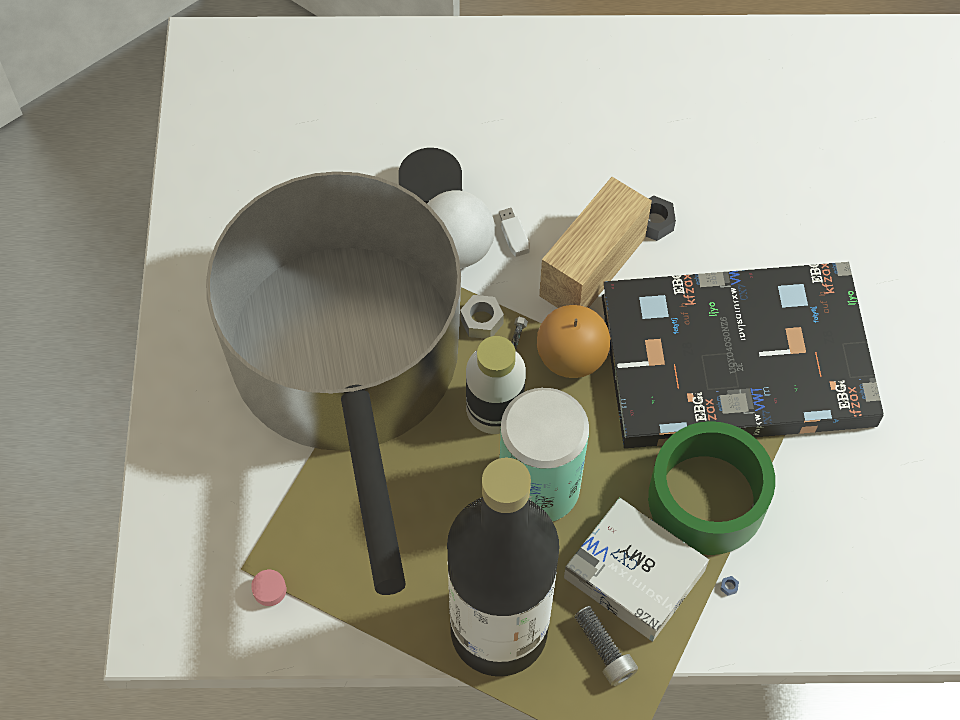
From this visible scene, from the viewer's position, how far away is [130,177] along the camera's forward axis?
7.801 feet

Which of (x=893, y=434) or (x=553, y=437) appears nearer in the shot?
(x=553, y=437)

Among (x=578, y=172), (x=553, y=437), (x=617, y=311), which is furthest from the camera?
(x=578, y=172)

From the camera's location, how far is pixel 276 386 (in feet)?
4.041

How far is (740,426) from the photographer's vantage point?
1312 millimetres

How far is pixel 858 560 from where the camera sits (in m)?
1.287

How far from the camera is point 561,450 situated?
1.193 meters

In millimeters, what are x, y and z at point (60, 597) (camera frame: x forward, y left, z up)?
(2087, 542, -307)

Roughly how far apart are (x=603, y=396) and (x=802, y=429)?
0.543 feet

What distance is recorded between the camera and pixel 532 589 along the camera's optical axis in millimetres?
1076

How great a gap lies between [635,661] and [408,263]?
1.297 feet

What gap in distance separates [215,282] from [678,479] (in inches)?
15.98

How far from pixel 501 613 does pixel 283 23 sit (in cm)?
67.9

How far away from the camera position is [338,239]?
1.395m

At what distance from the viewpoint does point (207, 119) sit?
147.6cm

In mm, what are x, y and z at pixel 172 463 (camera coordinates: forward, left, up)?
(1322, 252, -85)

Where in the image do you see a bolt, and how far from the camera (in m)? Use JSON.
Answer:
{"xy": [518, 330], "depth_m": 1.368}

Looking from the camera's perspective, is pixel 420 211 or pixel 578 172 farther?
pixel 578 172
